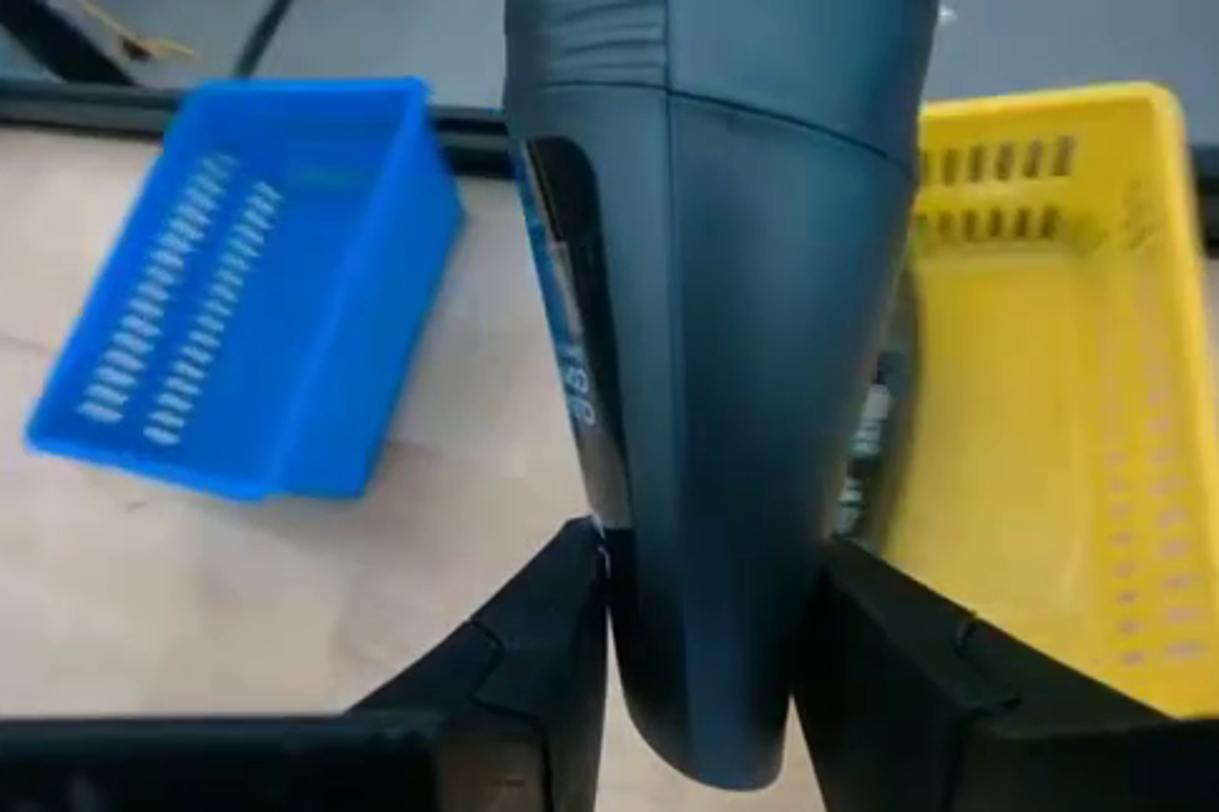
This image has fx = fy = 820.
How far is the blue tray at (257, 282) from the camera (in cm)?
30.8
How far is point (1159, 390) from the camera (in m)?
0.179
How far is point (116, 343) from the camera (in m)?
0.297
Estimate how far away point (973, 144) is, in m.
0.212
